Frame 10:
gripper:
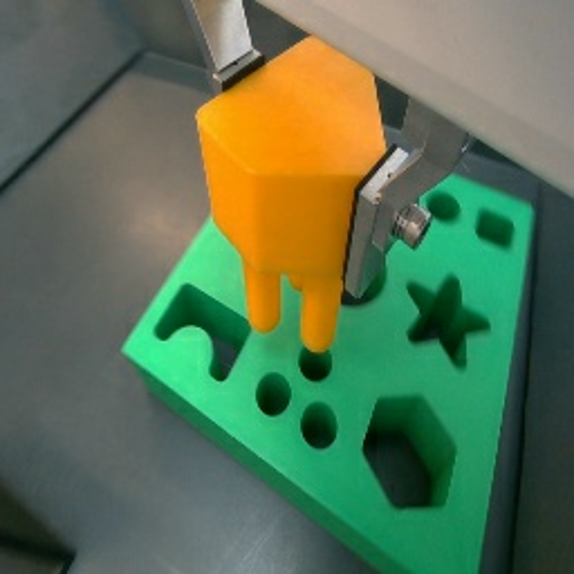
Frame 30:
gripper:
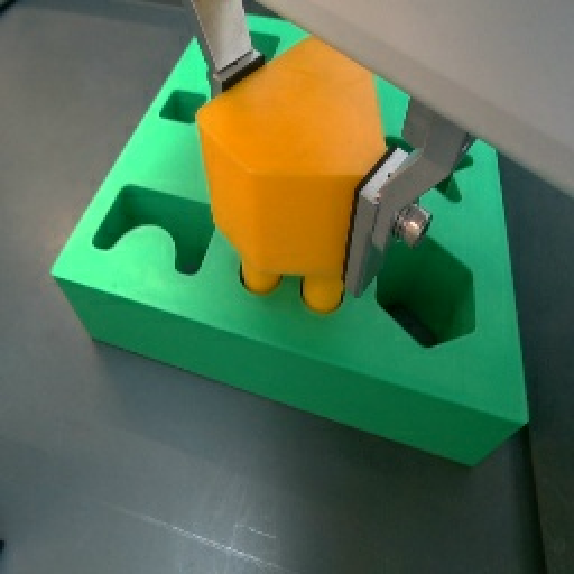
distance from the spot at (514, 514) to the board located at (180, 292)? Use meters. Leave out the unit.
0.186

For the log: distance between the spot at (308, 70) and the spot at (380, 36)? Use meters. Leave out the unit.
0.076

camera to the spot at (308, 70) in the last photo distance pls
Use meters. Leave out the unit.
0.140

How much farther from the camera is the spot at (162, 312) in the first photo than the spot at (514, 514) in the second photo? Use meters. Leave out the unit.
0.076

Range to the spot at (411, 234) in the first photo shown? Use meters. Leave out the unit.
0.109

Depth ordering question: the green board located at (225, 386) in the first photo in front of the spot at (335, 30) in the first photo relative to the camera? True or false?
False.

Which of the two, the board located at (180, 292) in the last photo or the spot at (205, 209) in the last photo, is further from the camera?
spot at (205, 209) in the last photo

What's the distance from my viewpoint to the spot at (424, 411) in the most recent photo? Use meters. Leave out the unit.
0.159

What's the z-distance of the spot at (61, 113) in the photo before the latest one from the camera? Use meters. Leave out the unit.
0.441

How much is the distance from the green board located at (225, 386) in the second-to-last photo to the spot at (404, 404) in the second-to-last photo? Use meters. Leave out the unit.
0.114

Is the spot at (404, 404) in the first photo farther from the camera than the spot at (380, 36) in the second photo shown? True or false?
True.

